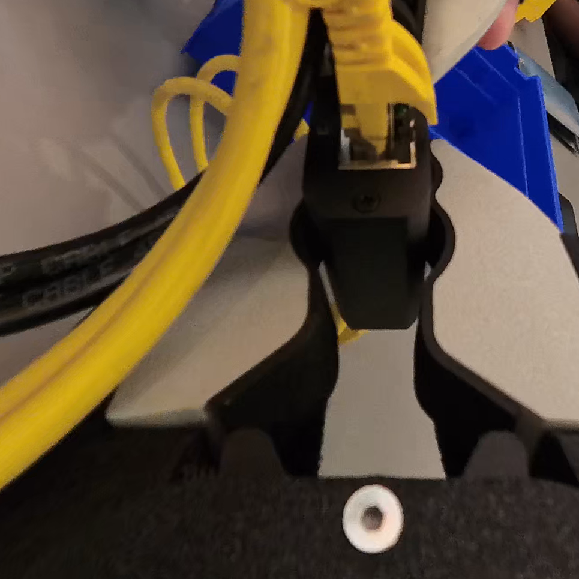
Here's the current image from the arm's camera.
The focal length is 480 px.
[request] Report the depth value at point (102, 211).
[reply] about 11 inches
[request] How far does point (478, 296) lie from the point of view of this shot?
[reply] about 3 inches
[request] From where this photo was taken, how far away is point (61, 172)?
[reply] about 11 inches
